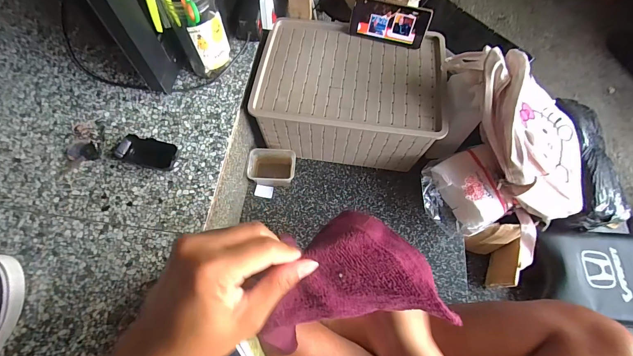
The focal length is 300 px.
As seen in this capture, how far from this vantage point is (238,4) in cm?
67.2

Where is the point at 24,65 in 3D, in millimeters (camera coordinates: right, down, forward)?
(-641, -246, 645)

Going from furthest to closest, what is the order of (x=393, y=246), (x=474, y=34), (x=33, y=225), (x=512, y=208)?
1. (x=474, y=34)
2. (x=512, y=208)
3. (x=33, y=225)
4. (x=393, y=246)

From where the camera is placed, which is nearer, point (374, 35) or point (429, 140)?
point (429, 140)

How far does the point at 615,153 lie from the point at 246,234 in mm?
1387

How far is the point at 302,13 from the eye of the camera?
70.4cm

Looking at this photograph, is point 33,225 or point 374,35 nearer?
point 33,225

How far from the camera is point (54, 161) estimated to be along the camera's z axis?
1.800 ft

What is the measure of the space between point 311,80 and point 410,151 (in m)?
0.259

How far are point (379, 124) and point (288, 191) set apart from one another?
0.860 feet

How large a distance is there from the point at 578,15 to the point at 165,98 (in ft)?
5.526

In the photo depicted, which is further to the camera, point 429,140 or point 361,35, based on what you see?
point 361,35

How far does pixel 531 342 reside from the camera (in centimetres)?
42.5

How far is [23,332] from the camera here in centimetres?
43.0

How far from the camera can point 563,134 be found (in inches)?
26.92

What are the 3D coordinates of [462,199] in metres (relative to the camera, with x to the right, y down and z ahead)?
(0.300, 0.045, 0.644)

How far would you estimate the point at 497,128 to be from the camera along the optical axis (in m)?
0.553

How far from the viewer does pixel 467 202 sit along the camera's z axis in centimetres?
63.5

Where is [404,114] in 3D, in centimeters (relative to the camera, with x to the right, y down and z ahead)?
(17.2, -12.4, 61.3)

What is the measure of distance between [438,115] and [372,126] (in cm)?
13.0

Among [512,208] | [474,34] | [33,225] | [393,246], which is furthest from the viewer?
[474,34]

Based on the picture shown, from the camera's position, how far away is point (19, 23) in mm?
696

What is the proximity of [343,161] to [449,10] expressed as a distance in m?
0.481
